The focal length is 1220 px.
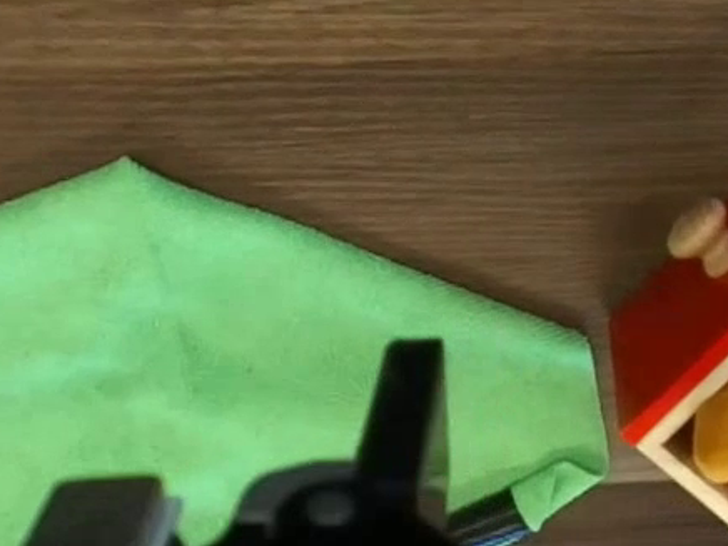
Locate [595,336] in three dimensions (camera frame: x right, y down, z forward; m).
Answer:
(0.089, 0.025, 0.467)

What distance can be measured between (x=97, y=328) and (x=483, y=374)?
0.142m

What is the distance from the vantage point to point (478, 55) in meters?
0.425

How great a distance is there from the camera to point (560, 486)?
482 millimetres

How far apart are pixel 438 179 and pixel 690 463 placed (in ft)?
0.458

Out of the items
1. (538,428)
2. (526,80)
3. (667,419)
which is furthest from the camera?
(538,428)

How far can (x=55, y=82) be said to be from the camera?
0.446 metres

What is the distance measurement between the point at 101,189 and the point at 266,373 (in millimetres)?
90

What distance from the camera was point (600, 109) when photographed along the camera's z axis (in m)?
0.428

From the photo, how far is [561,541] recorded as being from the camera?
0.506 metres

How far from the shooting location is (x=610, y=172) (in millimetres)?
438

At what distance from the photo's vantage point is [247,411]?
48.3 centimetres

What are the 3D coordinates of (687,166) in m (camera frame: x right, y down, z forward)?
(0.117, -0.039, 0.434)

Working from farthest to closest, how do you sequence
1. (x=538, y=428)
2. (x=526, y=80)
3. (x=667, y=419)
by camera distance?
(x=538, y=428) → (x=526, y=80) → (x=667, y=419)

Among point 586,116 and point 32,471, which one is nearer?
point 586,116

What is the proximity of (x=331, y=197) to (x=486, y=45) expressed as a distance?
0.080 m

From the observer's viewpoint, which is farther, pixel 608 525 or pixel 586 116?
pixel 608 525

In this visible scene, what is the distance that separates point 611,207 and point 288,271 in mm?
120

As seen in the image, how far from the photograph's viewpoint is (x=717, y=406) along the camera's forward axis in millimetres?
374

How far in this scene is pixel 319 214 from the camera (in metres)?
0.457

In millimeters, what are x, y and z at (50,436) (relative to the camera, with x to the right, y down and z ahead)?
(-117, 62, 499)

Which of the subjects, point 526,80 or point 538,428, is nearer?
point 526,80

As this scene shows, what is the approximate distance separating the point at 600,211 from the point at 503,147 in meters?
0.043
